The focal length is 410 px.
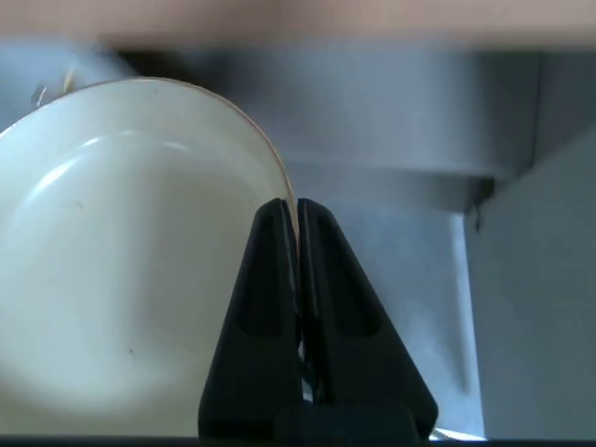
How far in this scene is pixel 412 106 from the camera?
53.2 cm

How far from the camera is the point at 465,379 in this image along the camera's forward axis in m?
0.83

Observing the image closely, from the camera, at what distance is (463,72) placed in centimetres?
52.3

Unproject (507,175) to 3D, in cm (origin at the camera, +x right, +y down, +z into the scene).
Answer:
(24.6, -5.7, 50.4)

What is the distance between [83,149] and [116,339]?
0.262 feet

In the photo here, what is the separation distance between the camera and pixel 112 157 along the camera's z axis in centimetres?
16.5

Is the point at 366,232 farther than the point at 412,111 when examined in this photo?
Yes

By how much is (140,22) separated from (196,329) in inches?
5.77

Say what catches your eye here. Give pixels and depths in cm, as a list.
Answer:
- shallow bowl (91, 273): 15.8 cm

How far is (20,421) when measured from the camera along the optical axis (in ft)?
0.44

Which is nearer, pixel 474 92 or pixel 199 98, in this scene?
pixel 199 98

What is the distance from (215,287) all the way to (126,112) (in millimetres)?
80

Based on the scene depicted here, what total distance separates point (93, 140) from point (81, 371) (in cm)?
9.3

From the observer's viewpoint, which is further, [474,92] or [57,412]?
[474,92]

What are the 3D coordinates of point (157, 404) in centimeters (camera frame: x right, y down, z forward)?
(-5.0, 6.5, 14.1)

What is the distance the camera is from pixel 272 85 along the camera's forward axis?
0.57m

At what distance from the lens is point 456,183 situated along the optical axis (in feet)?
2.50

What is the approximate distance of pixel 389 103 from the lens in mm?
538
